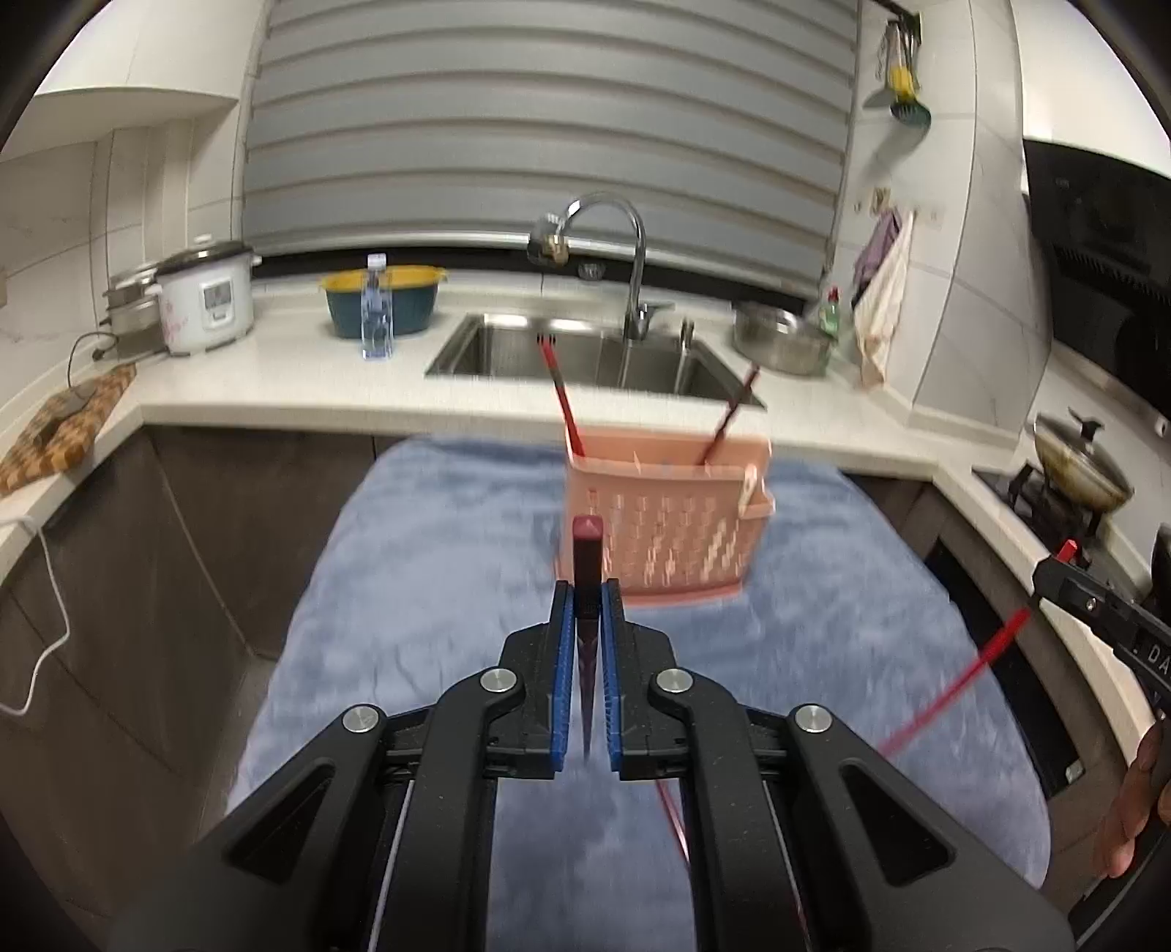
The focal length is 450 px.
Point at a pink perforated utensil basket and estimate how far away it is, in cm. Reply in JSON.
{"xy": [681, 523], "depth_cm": 35.8}
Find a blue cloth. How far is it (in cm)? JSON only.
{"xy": [437, 560], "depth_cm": 41.8}
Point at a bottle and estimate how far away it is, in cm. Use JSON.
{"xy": [375, 299], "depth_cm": 66.4}
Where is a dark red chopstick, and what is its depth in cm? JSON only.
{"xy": [733, 404], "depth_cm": 38.0}
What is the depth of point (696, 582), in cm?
40.3
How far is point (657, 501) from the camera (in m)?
0.344
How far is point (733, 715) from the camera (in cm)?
6.3
